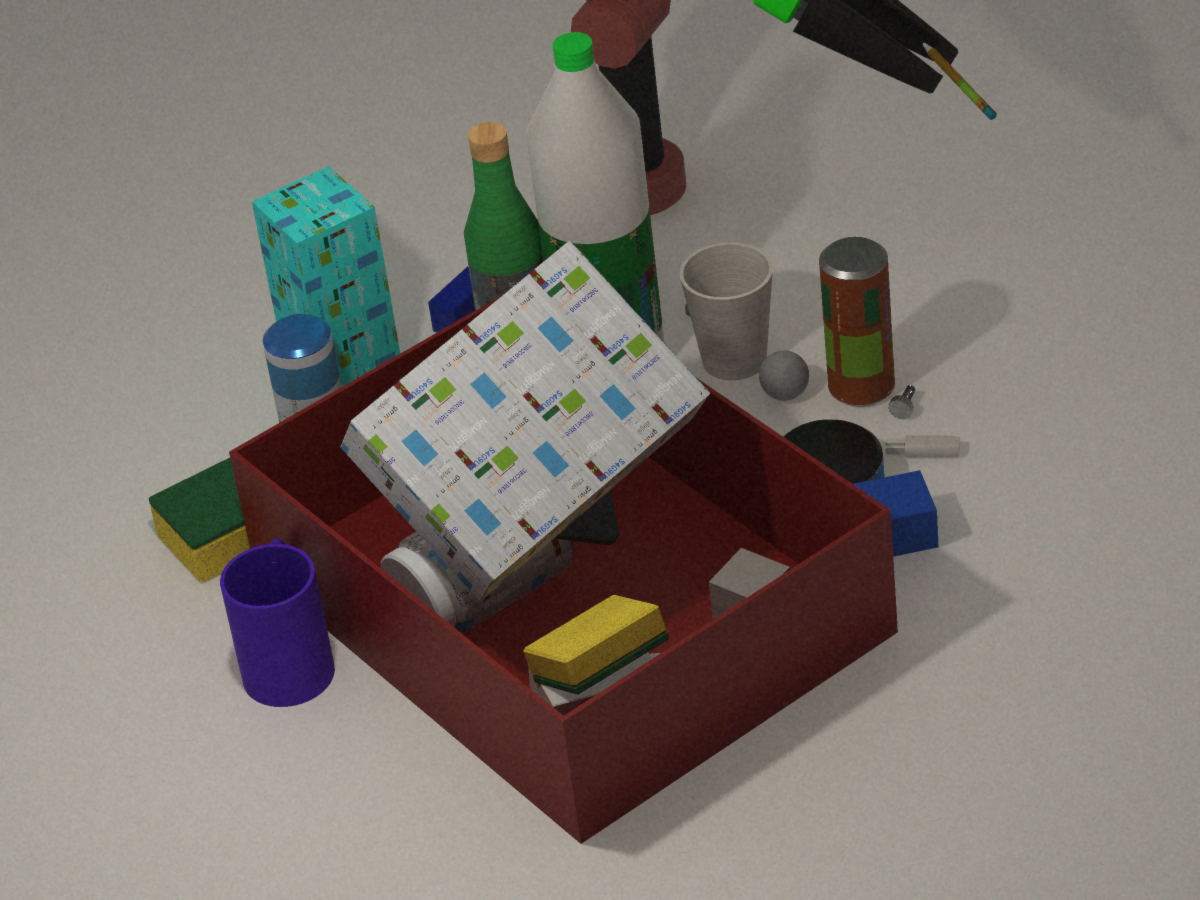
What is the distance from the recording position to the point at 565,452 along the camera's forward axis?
246.0cm

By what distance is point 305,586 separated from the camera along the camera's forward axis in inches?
97.98

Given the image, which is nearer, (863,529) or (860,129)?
(863,529)

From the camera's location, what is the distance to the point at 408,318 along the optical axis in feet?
9.444

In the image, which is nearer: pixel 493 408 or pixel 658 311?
pixel 493 408

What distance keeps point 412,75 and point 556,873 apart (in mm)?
1004

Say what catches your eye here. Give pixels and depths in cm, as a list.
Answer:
- ball [784, 375]: 272.1 cm
- box [523, 420]: 246.1 cm

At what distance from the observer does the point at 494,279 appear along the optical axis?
8.934 feet

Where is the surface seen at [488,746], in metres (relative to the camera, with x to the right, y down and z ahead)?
(-0.079, 0.210, 2.454)

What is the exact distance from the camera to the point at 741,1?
3.192 meters

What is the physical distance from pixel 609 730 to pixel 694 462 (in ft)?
1.132

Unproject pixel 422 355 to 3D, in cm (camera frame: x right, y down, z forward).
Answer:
(-13.6, -7.3, 266.1)

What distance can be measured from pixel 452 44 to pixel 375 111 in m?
0.119

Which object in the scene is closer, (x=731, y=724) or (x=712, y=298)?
(x=731, y=724)

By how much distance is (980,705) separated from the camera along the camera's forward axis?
2.469 metres

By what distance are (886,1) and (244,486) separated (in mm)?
654

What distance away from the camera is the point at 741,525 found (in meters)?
2.637

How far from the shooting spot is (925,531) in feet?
8.487
